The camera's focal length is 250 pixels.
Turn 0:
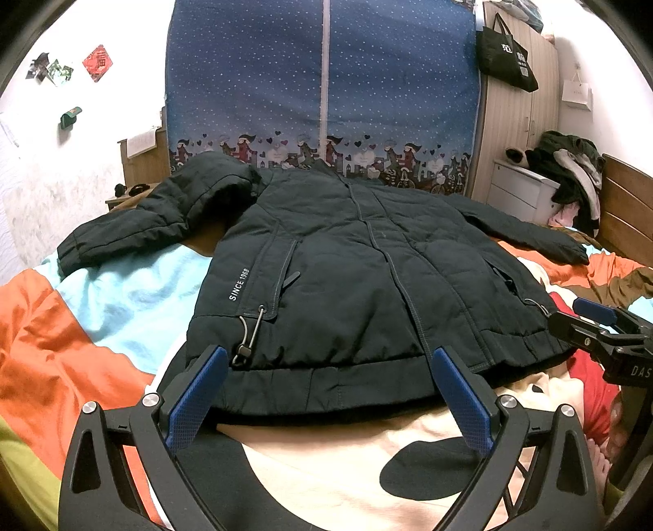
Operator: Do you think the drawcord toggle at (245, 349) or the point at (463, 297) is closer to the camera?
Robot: The drawcord toggle at (245, 349)
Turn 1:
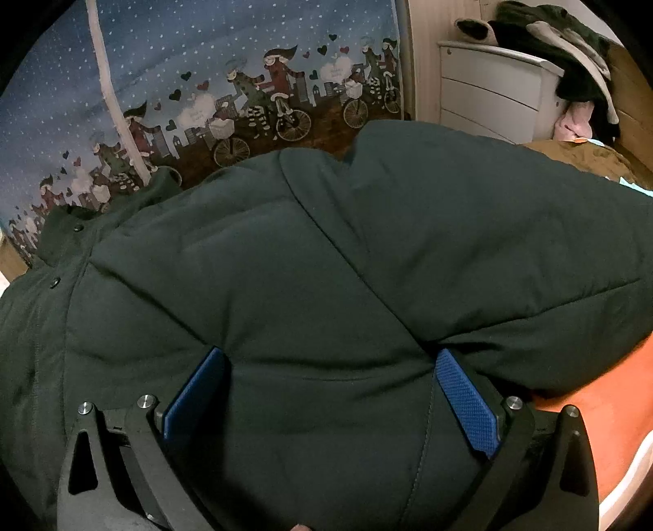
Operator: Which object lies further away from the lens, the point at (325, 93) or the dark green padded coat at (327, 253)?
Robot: The point at (325, 93)
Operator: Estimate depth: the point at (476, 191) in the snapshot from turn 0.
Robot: Roughly 45.2in
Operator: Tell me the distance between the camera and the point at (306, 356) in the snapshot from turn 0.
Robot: Roughly 6.8in
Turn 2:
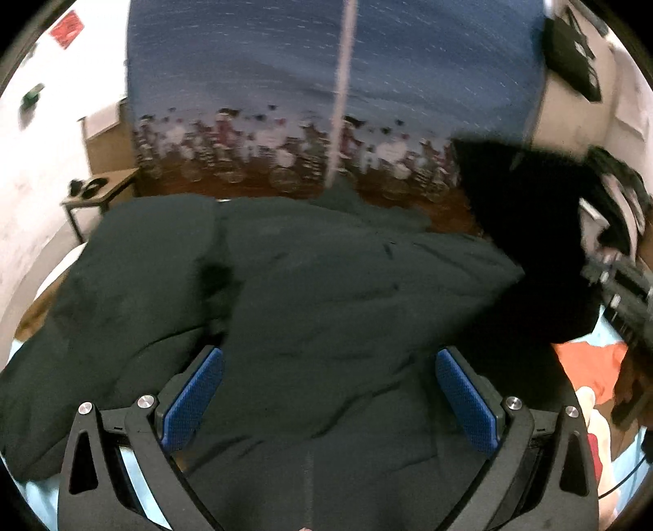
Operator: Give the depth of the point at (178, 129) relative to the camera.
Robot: Roughly 24.0in
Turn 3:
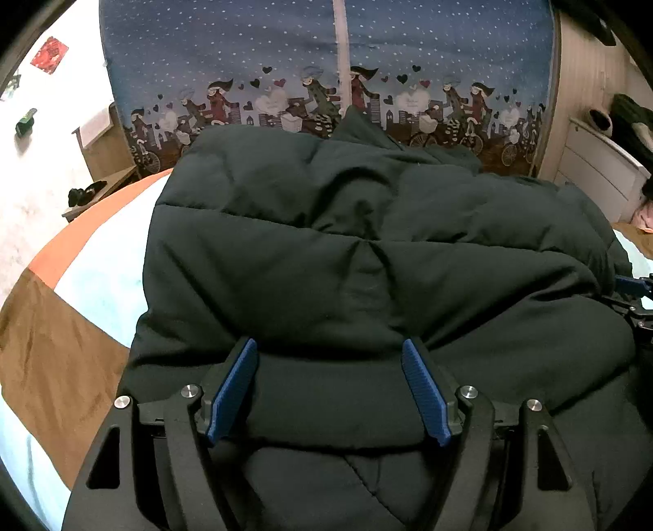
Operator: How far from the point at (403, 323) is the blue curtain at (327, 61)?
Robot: Roughly 22.7in
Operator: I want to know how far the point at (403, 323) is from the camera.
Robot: Roughly 5.0in
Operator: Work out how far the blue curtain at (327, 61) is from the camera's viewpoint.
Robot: Roughly 16.1in
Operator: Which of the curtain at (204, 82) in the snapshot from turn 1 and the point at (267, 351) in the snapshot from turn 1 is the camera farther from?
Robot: The curtain at (204, 82) in the snapshot from turn 1
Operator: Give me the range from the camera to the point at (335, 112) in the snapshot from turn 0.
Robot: Roughly 34.4in
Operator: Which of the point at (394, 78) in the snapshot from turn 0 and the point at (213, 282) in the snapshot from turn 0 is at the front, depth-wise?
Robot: The point at (213, 282) in the snapshot from turn 0
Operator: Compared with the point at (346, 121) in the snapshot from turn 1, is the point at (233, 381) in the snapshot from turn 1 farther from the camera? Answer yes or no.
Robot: No
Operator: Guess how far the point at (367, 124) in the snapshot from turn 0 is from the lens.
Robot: Roughly 36.7in
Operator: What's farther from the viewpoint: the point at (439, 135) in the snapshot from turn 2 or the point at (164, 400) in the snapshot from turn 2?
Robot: The point at (439, 135) in the snapshot from turn 2
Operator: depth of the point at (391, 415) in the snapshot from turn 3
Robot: Roughly 3.8in
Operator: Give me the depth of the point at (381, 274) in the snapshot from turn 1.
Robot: Roughly 4.6in
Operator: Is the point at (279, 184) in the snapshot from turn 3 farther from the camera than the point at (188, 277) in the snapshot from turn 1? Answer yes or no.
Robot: Yes
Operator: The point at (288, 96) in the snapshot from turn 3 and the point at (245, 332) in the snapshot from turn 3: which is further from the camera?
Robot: The point at (288, 96) in the snapshot from turn 3
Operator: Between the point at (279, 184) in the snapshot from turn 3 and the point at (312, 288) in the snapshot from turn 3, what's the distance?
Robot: Roughly 2.8in
